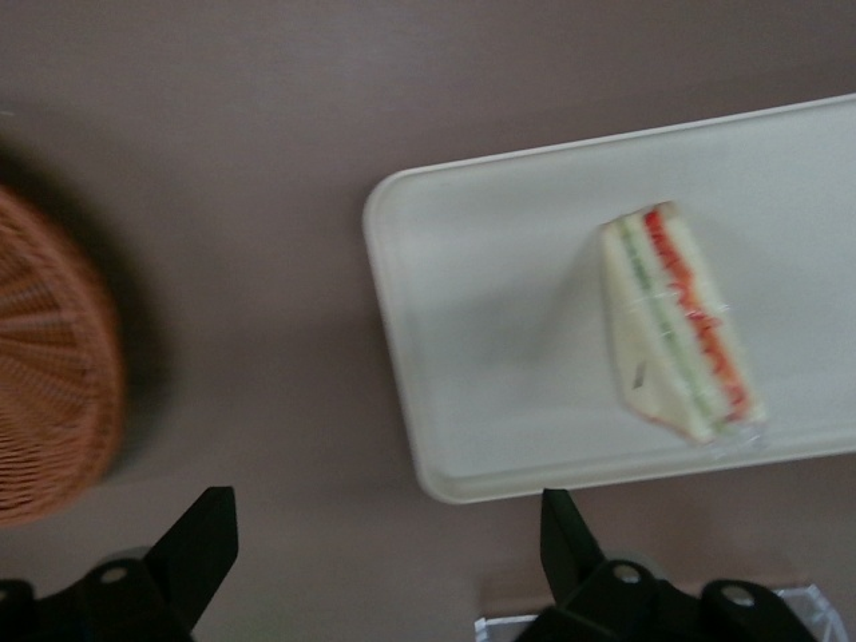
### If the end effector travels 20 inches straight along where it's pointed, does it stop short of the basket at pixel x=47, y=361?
no

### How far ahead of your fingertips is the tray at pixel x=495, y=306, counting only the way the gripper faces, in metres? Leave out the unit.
0.210

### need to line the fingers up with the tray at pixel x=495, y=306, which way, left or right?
right

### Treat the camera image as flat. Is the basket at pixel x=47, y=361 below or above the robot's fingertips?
above

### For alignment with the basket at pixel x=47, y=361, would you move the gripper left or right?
left

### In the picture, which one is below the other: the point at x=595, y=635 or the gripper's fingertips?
the point at x=595, y=635

